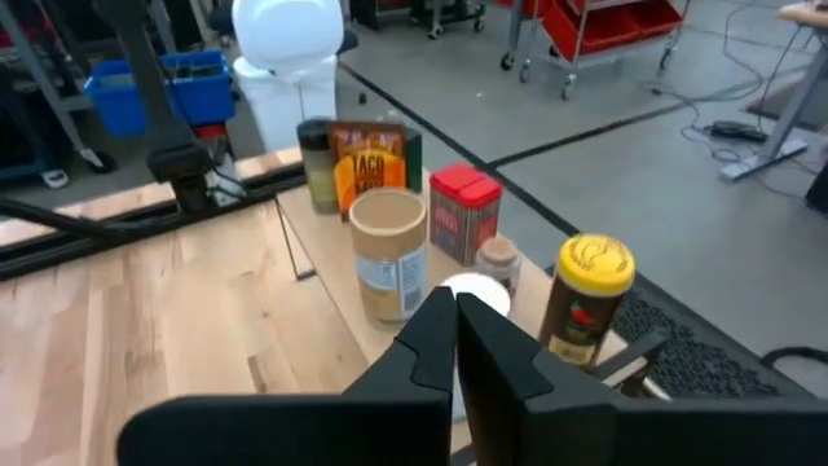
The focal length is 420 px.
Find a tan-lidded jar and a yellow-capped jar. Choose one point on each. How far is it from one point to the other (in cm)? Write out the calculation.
Tan-lidded jar: pixel (498, 254), depth ≈ 35.6 cm
Yellow-capped jar: pixel (597, 263), depth ≈ 27.4 cm
Offset in the image plane ≈ 4.9 cm
Depth offset = 35.6 - 27.4 = 8.2 cm
Straight-line distance = sqrt(offset in the image plane^2 + depth offset^2) = sqrt(4.9^2 + 8.2^2) = 9.6 cm
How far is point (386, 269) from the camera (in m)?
0.320
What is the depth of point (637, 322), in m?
0.731
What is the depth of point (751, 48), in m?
3.720
